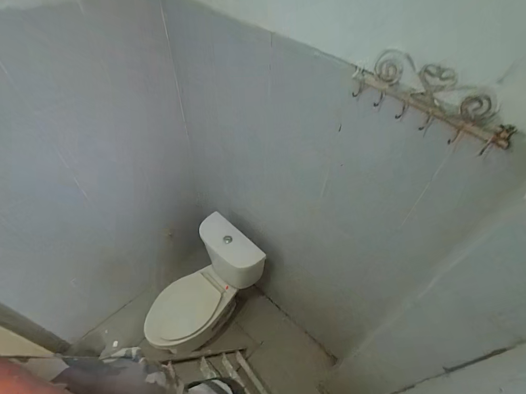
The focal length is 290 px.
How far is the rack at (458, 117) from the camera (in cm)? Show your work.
Endpoints: (355, 65), (511, 137)
Physical size ≈ 39.6 cm
Apparent size = √((511 − 355)² + (137 − 65)²) = 172 px
Distance from the camera = focal length × physical size ÷ apparent size = 290 × 39.6 ÷ 172 = 66.8 cm
